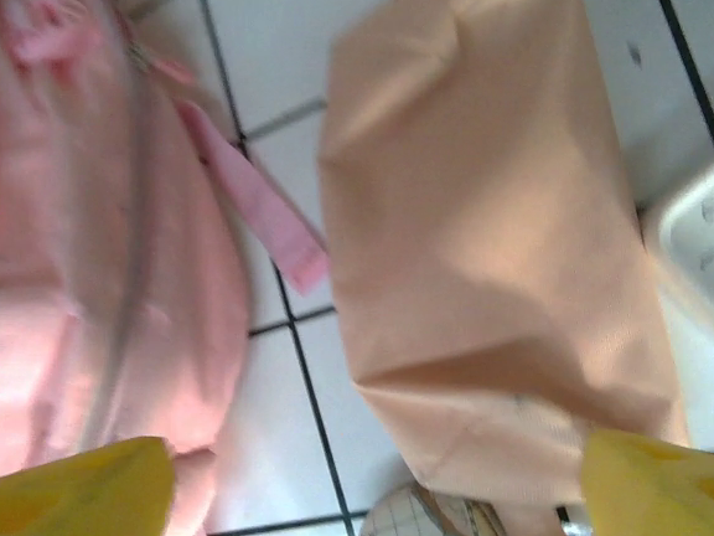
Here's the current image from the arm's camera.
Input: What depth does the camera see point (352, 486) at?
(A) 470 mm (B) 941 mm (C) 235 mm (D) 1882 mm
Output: (C) 235 mm
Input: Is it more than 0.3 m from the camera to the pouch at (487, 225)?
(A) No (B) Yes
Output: (A) No
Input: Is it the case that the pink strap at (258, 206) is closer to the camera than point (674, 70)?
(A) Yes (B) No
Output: (B) No
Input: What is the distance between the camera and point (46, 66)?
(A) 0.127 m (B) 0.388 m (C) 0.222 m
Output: (C) 0.222 m
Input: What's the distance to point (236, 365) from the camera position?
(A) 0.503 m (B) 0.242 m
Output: (B) 0.242 m
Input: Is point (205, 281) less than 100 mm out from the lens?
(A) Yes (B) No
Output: (B) No
